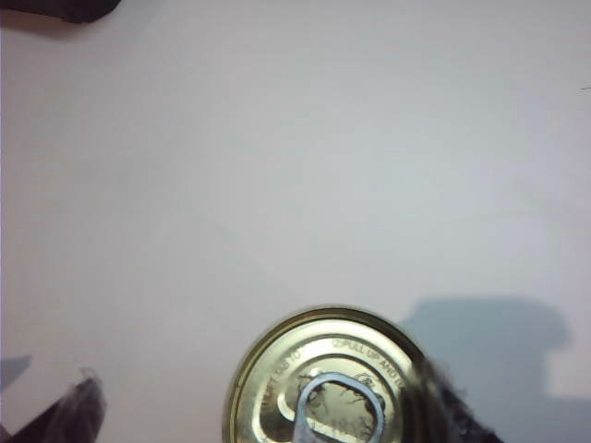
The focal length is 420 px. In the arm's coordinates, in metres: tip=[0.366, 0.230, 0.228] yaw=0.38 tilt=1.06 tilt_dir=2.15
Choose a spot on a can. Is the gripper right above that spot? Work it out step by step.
Can: pixel (331, 374)
Where the gripper would land: (288, 390)
Gap right in the image: about 0.012 m
Gap up in the image: about 0.003 m
Image right, in the arm's axes = (cos(yaw), sin(yaw)) = (cos(0.38), sin(0.38)) = (0.929, 0.371)
Image up, in the arm's axes = (-sin(yaw), cos(yaw)) = (-0.371, 0.929)
Move = gap right * image right + gap up * image up = 0.012 * (0.929, 0.371) + 0.003 * (-0.371, 0.929) = (0.010, 0.007) m
Goal = tip + move = (0.366, 0.230) + (0.010, 0.007) = (0.376, 0.237) m
Length of the move = sqrt(0.010^2 + 0.007^2) = 0.012 m
Lined up (within 0.02 m)? 0.012 < 0.02, so yes
